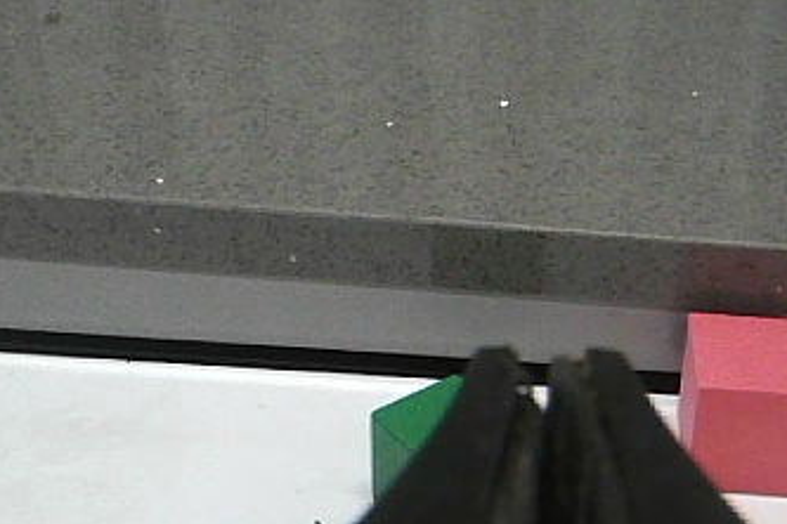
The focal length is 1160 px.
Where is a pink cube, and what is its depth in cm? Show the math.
Location: (752, 374)
Opposite edges: (748, 491), (759, 319)
Apparent size = √((759 − 748)² + (491 − 319)²) = 172 px
Actual size ≈ 8.1 cm
Distance = focal length × actual size ÷ apparent size = 1160 × 8.1 ÷ 172 = 54.6 cm
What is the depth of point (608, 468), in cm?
9.5
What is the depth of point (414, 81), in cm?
72.3
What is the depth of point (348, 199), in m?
0.585
